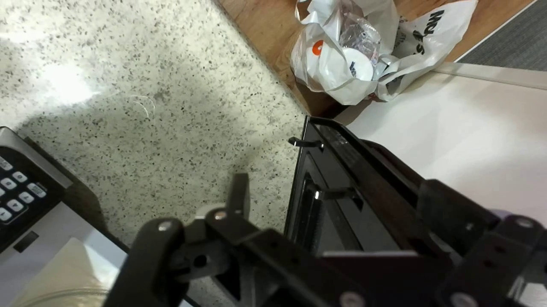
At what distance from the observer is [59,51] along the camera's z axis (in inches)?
13.17

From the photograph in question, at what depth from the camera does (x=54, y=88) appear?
1.137 feet

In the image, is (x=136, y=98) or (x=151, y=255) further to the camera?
(x=136, y=98)

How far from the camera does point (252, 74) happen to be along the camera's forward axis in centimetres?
36.1

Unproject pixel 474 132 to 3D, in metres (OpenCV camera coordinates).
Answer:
(0.393, -0.043, 0.618)

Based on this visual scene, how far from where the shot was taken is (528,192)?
1.497 ft

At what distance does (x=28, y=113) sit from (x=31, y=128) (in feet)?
0.055

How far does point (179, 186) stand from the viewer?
0.398 m

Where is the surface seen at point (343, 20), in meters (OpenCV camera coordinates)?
(0.180, -0.358, 0.835)

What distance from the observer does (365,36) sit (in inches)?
31.81

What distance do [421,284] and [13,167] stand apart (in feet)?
1.204

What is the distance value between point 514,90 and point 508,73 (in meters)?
0.070

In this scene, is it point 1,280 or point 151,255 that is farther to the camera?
point 1,280

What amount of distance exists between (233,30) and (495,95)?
594 mm

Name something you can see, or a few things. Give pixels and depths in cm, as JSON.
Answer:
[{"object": "white bag", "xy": [350, 91], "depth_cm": 81.7}]

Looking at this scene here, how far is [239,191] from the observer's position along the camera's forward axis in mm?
136

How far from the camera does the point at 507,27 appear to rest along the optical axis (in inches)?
48.49

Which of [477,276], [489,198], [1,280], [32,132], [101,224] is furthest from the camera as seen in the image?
[489,198]
